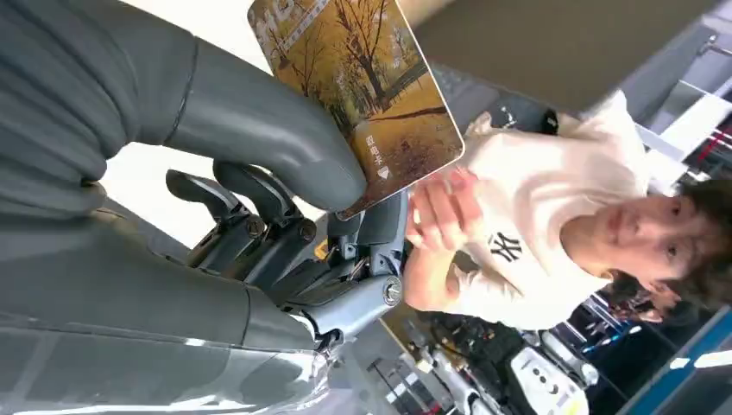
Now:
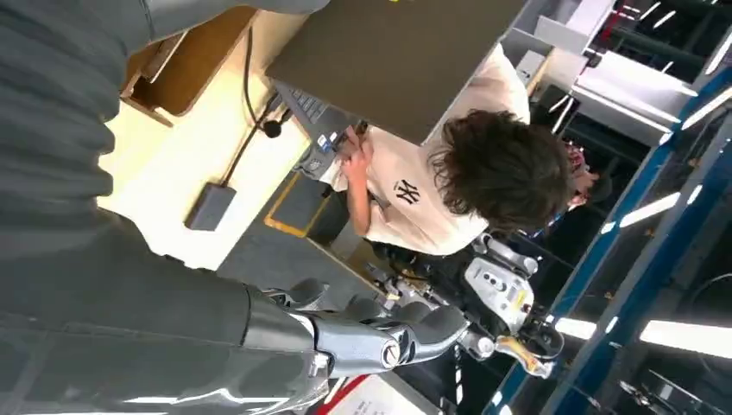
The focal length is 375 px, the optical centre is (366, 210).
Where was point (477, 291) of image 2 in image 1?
[522, 385]
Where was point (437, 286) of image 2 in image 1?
[476, 367]
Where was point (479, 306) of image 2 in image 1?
[521, 404]
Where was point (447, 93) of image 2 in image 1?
[627, 67]
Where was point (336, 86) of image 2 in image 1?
[475, 58]
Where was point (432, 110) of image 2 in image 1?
[604, 82]
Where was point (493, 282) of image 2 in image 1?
[543, 380]
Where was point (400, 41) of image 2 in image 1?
[561, 22]
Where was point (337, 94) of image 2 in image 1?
[476, 65]
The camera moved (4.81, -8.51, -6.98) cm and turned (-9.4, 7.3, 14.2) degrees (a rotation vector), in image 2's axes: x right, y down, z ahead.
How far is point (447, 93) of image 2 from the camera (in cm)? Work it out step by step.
In image 1: (627, 67)
Lens distortion: small
Without the rotation = (627, 67) rotated by (9.4, -7.3, -14.2) degrees = (532, -52)
Shift in y = -52 − 93 = -145 px
Pixels from centre = -52 − 210 = -262 px
Depth = (focal length × move down − pixels from centre × move ahead) / shift = (375 × (-8.51) − (-262) × (-6.98)) / (-145) = (-3191.25 − 1828.76) / (-145) = -5020.01 / (-145) = 34.6 cm
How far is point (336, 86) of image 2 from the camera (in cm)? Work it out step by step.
In image 1: (475, 58)
Lens distortion: small
Without the rotation = (475, 58) rotated by (9.4, -7.3, -14.2) degrees = (382, -33)
Shift in y = -33 − 86 = -119 px
Pixels from centre = -33 − 210 = -243 px
Depth = (focal length × move down − pixels from centre × move ahead) / shift = (375 × (-8.51) − (-243) × (-6.98)) / (-119) = (-3191.25 − 1696.14) / (-119) = -4887.39 / (-119) = 41.1 cm
